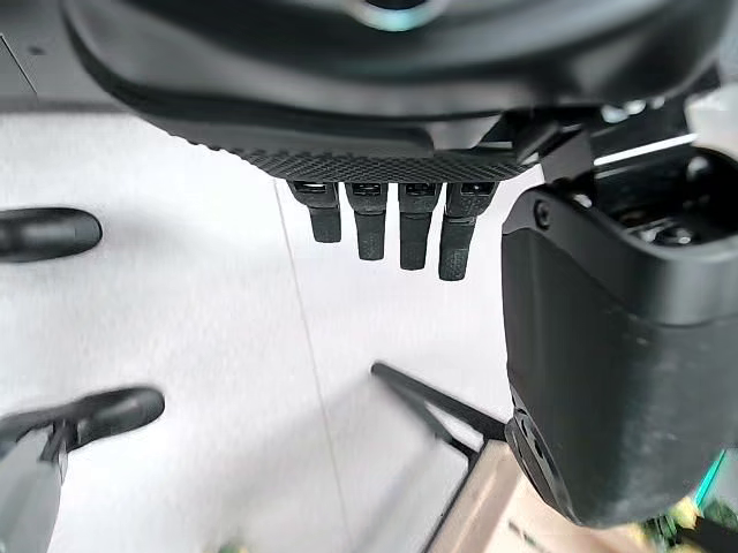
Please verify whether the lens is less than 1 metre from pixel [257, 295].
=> Yes
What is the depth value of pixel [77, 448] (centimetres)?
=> The distance from the camera to pixel [77, 448] is 44.1 centimetres.
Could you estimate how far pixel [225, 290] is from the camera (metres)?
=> The z-distance from the camera to pixel [225, 290] is 0.551 metres.
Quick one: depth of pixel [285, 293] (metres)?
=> Pixel [285, 293] lies at roughly 0.605 metres from the camera.
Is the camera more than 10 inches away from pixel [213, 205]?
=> Yes
